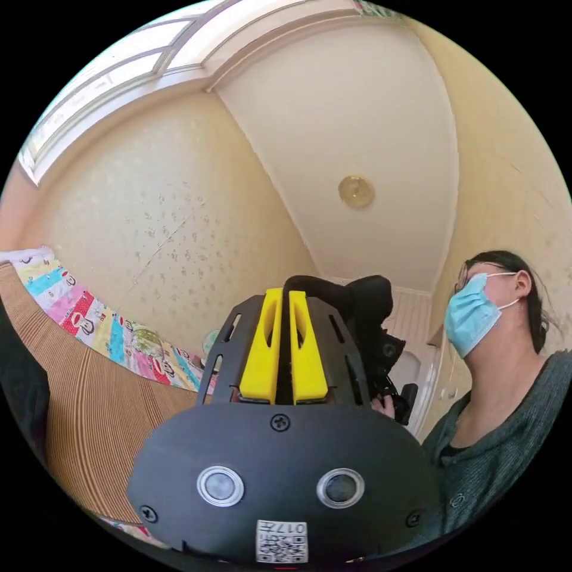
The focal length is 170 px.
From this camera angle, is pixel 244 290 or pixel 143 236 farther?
pixel 244 290

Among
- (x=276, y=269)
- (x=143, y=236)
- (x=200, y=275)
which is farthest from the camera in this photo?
(x=276, y=269)

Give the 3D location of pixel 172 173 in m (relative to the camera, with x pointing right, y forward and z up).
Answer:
(-1.281, 1.307, 1.293)

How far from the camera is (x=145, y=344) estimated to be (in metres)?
1.043

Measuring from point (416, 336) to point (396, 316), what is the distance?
479 millimetres

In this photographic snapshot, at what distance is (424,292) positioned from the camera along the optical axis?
7.783 ft

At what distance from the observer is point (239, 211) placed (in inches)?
79.30

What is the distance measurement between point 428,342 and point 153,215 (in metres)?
3.799

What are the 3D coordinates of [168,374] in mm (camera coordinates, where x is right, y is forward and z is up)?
(-879, 951, -613)

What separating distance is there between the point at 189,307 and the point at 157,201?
1194 mm

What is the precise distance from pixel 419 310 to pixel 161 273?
3.559 meters

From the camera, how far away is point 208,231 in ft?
5.742

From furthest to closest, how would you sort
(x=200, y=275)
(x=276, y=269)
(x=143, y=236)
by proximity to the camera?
1. (x=276, y=269)
2. (x=200, y=275)
3. (x=143, y=236)

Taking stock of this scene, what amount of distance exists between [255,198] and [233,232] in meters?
0.639

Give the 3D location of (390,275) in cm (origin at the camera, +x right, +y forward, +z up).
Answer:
(176.6, 259.4, 25.7)

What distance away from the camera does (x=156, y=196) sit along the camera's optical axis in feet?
4.079

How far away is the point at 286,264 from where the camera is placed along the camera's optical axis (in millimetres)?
2703

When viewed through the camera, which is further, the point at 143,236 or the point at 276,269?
the point at 276,269

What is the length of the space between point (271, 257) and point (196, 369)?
177.9 centimetres

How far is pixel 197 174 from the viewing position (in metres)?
1.527

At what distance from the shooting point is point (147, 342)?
1077mm

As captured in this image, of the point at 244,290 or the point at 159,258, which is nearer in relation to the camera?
the point at 159,258

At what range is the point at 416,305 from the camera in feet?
7.628
